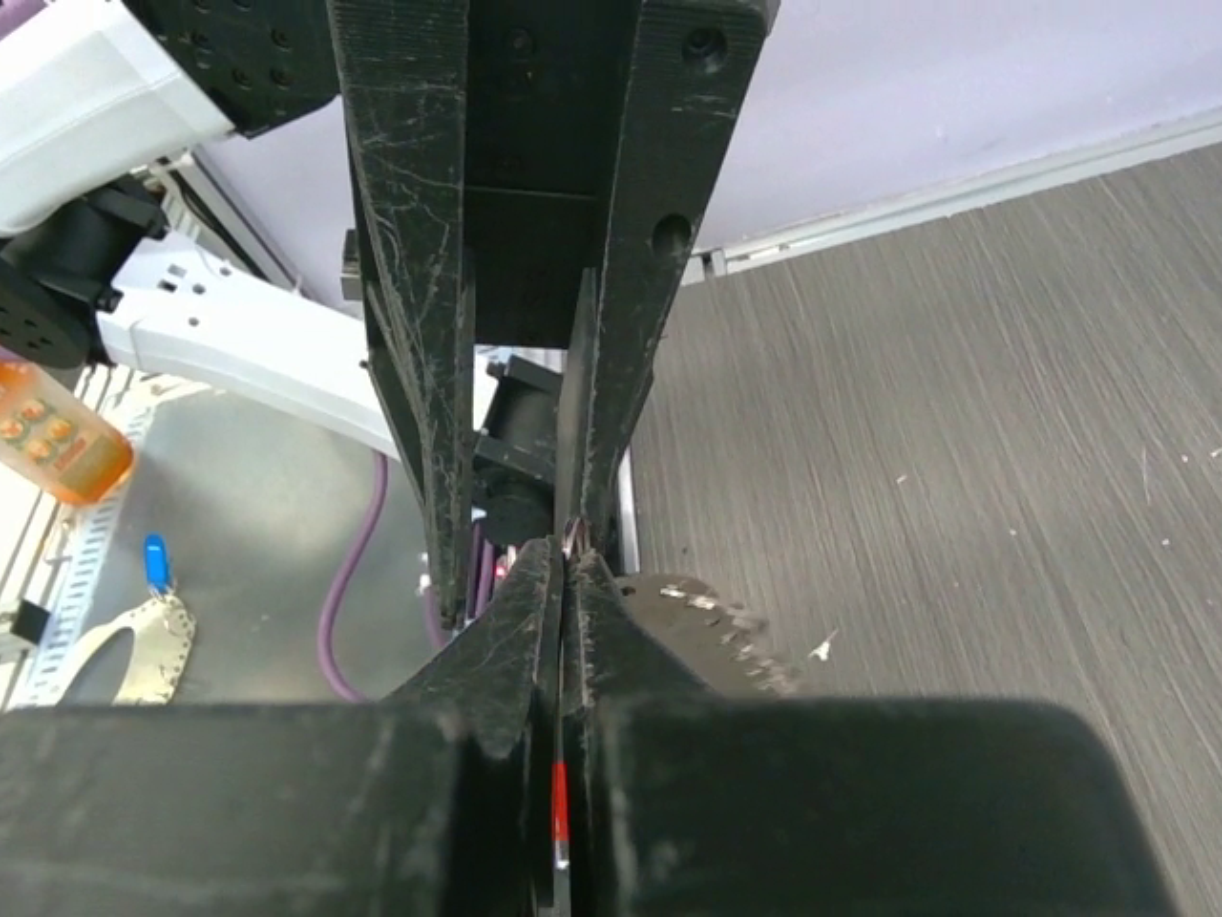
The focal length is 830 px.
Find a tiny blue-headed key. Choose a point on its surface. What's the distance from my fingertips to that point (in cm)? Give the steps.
Where the fingertips would meet: at (563, 569), depth ≈ 14.9 cm
Tiny blue-headed key: at (159, 574), depth ≈ 64.3 cm
Forward = object depth − fingertip depth = 64.3 − 14.9 = 49.4 cm
Right of the fingertips ≈ -32.6 cm
Down from the fingertips ≈ 6.4 cm
Straight-line distance = √(forward² + right² + down²) = √(49.4² + (-32.6)² + 6.4²) = 59.5 cm
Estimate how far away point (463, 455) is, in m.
0.156
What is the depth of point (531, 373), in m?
0.448
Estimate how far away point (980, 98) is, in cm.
63.6
